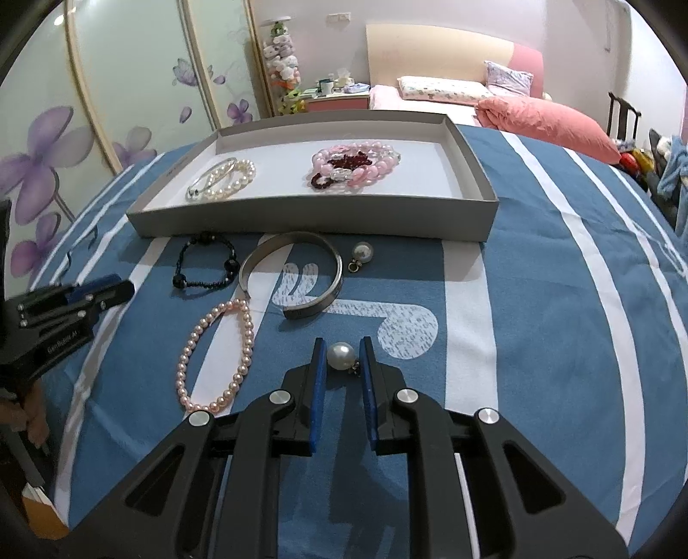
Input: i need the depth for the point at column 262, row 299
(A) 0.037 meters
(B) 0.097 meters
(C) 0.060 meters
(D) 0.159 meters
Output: (D)
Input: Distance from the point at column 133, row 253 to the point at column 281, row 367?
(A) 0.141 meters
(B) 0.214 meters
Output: (B)
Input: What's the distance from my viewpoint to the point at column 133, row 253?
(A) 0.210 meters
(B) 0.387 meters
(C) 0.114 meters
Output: (A)
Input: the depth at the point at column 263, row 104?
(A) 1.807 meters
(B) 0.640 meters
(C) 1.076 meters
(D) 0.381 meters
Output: (A)
